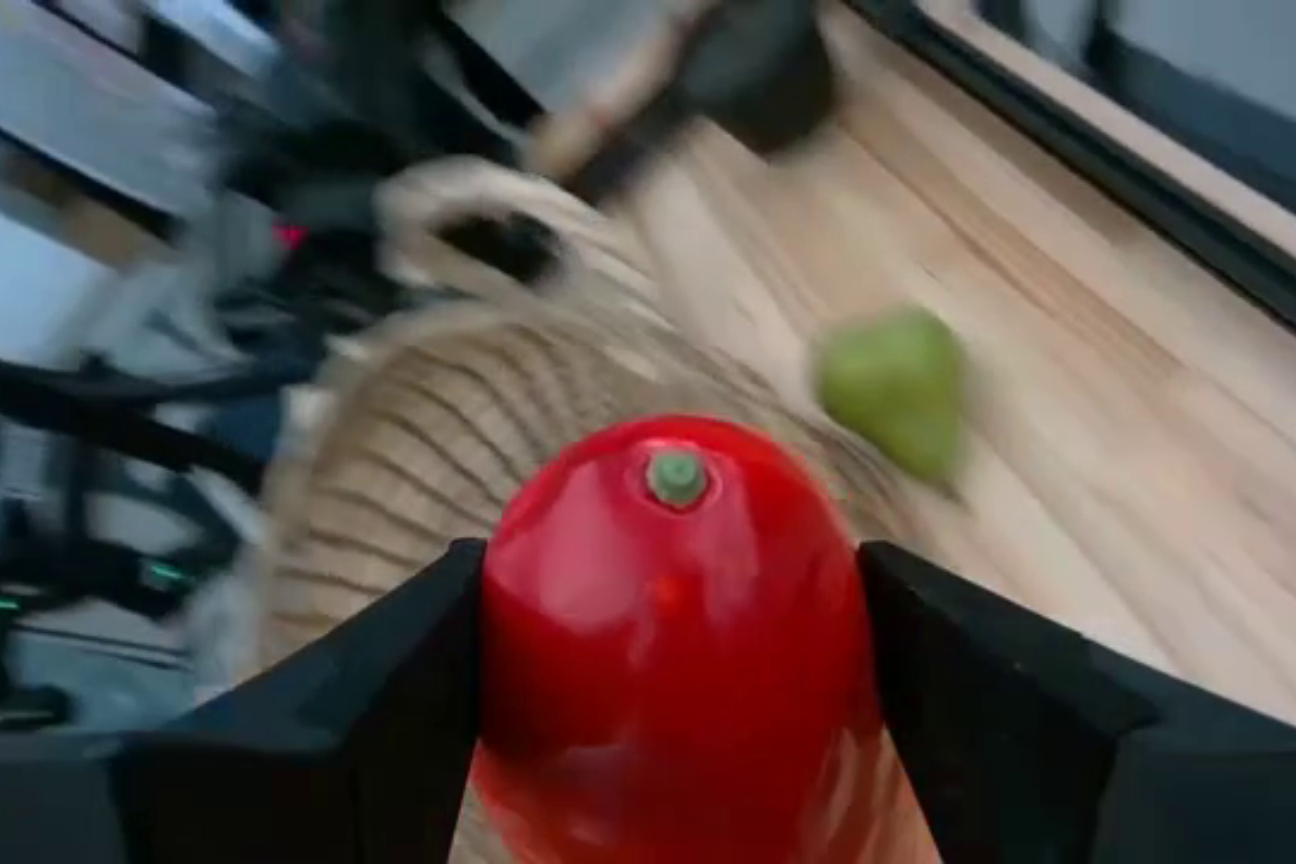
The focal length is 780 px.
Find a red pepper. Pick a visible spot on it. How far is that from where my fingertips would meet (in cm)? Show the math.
Where the fingertips would meet: at (685, 568), depth ≈ 10.9 cm
Red pepper: at (682, 728), depth ≈ 8.1 cm
Forward = object depth − fingertip depth = 8.1 − 10.9 = -2.8 cm
Right of the fingertips ≈ -0.3 cm
Down from the fingertips ≈ 1.2 cm
Total distance = √(forward² + right² + down²) = √((-2.8)² + (-0.3)² + 1.2²) = 3.1 cm
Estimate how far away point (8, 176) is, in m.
4.017
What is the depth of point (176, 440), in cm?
75.6
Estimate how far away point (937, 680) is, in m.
0.083
